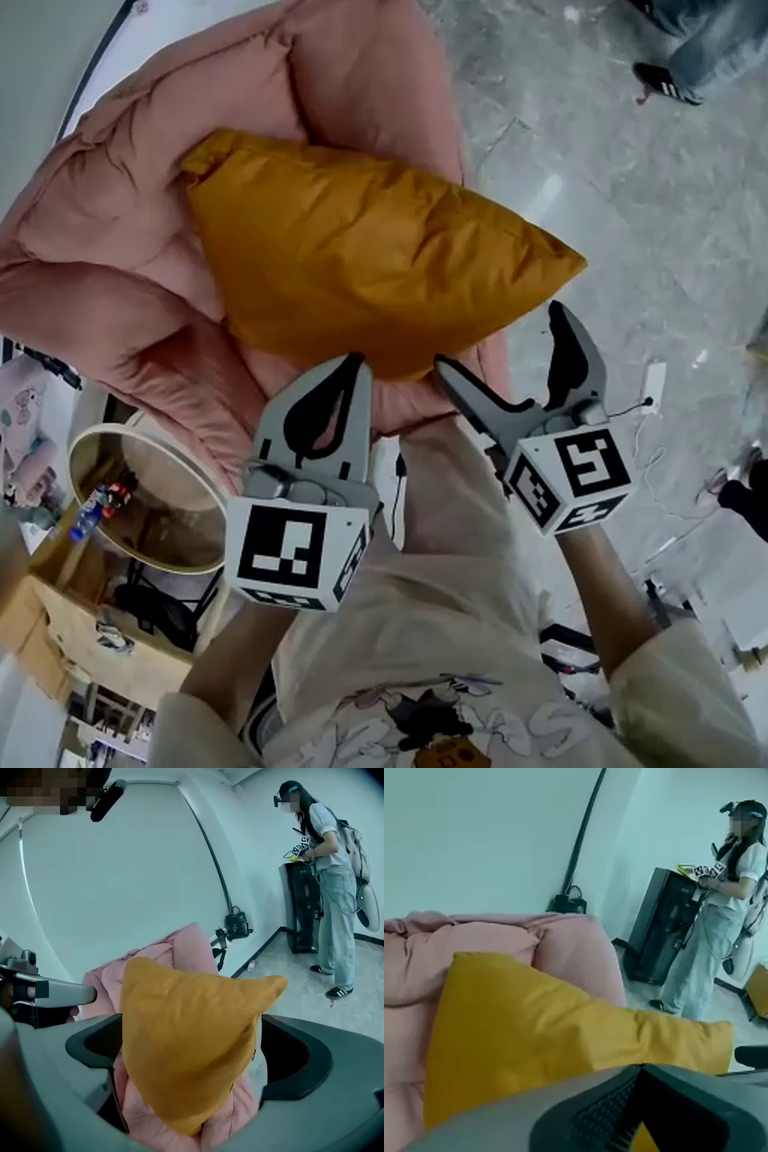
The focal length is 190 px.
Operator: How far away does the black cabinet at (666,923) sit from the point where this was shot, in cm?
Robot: About 145.1 centimeters.
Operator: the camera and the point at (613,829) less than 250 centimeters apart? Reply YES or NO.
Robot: YES.
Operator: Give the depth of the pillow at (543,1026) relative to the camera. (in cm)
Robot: About 17.5 centimeters.
